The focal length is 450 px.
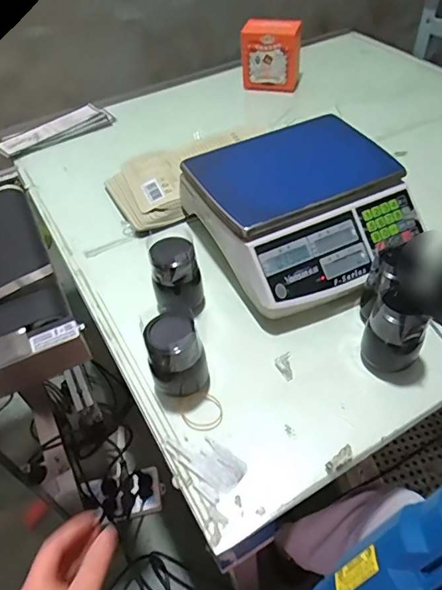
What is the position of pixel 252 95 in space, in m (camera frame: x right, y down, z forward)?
(0.081, -0.501, 1.151)

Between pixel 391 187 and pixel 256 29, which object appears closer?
pixel 391 187

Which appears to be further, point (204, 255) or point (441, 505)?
point (204, 255)

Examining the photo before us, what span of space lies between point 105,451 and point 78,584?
2.455 feet

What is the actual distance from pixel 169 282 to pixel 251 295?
0.362 ft

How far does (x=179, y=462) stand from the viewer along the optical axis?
49.5 cm

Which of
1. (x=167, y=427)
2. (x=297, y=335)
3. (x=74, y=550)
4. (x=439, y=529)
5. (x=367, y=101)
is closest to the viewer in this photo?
(x=439, y=529)

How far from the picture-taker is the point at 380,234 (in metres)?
0.629

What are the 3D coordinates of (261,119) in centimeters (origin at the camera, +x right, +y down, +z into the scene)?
(10.5, -45.2, 117.8)

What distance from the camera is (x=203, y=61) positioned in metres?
1.732

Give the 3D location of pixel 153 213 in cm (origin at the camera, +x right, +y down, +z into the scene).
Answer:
(-11.7, -14.1, 79.1)

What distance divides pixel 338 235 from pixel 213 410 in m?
0.286

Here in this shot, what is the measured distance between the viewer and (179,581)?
3.096 feet

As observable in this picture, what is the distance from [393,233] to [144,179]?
462 mm

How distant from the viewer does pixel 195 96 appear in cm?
122.3

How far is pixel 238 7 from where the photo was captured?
158.4cm

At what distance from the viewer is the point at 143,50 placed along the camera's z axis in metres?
1.639

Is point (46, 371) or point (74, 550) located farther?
point (46, 371)

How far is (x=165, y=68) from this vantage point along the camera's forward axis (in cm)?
169.9

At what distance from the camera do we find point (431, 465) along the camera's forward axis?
3.476 feet

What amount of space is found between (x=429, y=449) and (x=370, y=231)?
70.7 cm

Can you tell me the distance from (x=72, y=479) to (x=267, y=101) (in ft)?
3.312

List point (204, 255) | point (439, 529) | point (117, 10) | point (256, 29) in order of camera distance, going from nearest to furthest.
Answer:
point (439, 529) → point (204, 255) → point (256, 29) → point (117, 10)
